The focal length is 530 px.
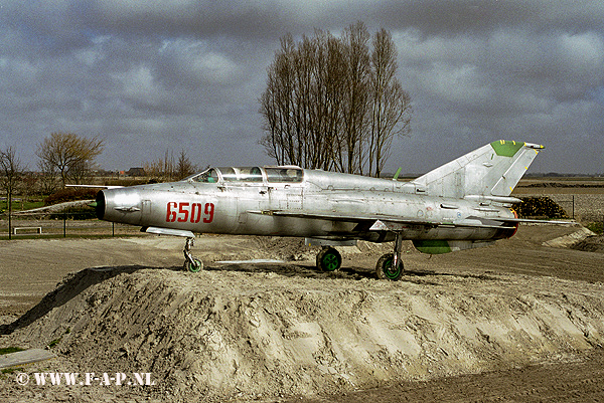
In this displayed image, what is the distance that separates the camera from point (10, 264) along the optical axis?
21672mm

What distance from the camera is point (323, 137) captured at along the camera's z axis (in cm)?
3775

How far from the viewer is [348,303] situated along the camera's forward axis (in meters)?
10.7

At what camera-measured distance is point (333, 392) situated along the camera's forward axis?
8.76 m

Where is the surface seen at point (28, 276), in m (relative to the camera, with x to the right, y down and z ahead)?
(-10.10, 2.79, 19.66)

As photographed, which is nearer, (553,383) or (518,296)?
(553,383)

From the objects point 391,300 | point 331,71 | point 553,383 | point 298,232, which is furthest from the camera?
point 331,71

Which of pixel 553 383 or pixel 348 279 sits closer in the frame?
pixel 553 383

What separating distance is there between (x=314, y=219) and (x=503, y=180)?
6712 millimetres

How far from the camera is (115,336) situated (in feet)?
34.8

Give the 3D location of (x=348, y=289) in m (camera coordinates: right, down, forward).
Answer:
(0.99, 1.88, 11.27)

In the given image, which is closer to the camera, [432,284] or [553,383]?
[553,383]

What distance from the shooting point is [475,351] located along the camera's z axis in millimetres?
10406

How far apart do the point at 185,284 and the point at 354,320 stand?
12.1ft

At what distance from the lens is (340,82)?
36594mm

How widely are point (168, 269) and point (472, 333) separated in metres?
7.37

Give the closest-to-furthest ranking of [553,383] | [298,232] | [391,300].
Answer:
1. [553,383]
2. [391,300]
3. [298,232]

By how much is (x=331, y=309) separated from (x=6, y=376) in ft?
19.6

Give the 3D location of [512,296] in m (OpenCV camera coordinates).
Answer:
(4.80, 2.18, 12.10)

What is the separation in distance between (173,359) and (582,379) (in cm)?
729

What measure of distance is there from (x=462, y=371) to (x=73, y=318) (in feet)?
27.8

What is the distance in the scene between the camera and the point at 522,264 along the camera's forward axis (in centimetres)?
2214

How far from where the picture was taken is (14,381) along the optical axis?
9.14 meters
